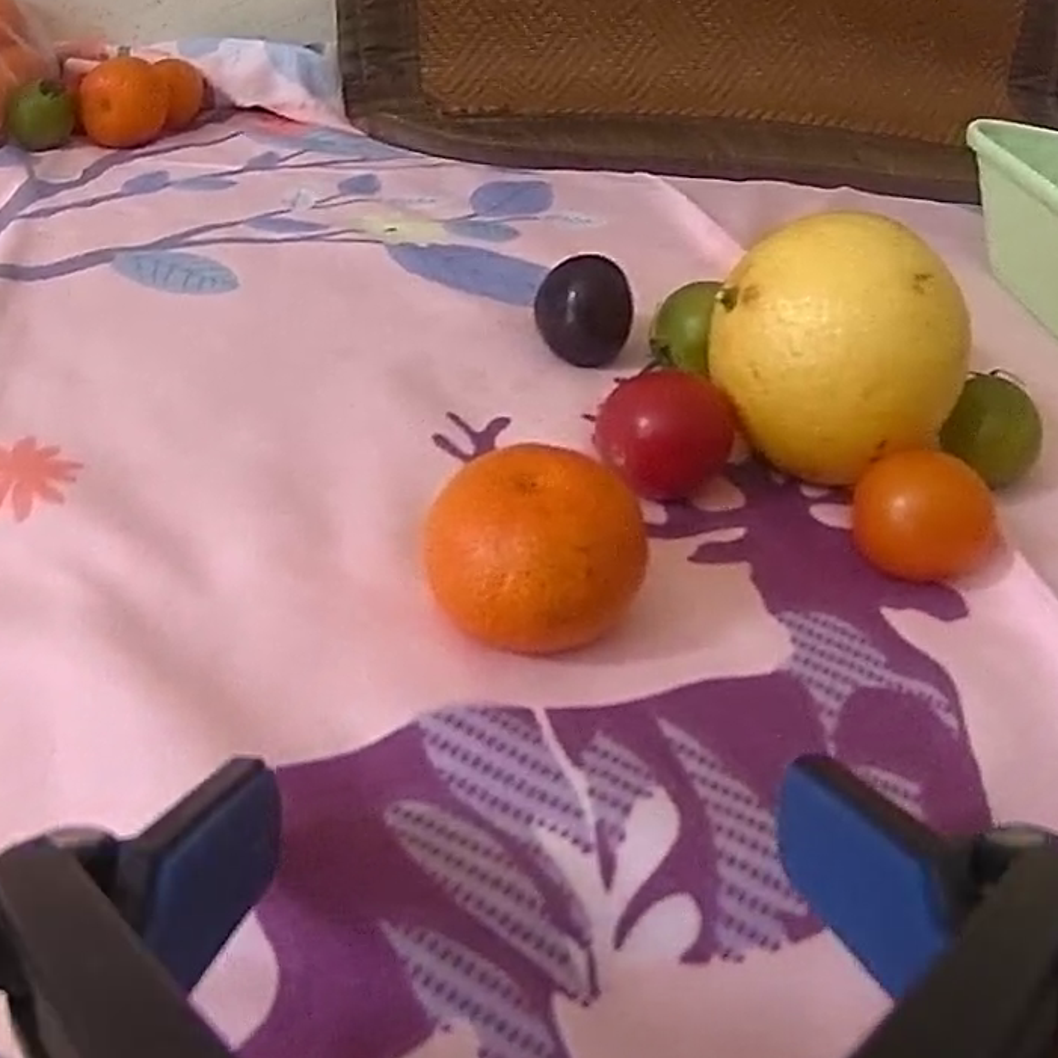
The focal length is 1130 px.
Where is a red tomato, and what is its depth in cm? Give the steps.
Position in the image: (666, 432)
Edge pixels: (621, 384), (713, 480)
Span in pixels = √((713 - 621)² + (480 - 384)²) = 133 px
True span ≈ 3.0 cm
Distance = focal length · true span / span in pixels = 1130 · 3.0 / 133 = 25.5 cm
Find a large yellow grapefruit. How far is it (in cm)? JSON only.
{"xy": [839, 344], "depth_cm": 23.3}
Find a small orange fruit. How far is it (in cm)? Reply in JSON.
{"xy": [922, 515], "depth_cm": 23.1}
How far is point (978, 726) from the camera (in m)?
0.208
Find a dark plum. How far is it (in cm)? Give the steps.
Position in the image: (583, 307)
Edge pixels: (584, 254), (584, 367)
Span in pixels = 367 - 254 = 113 px
True span ≈ 3.0 cm
Distance = focal length · true span / span in pixels = 1130 · 3.0 / 113 = 30.0 cm
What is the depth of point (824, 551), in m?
0.247
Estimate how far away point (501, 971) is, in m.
0.156
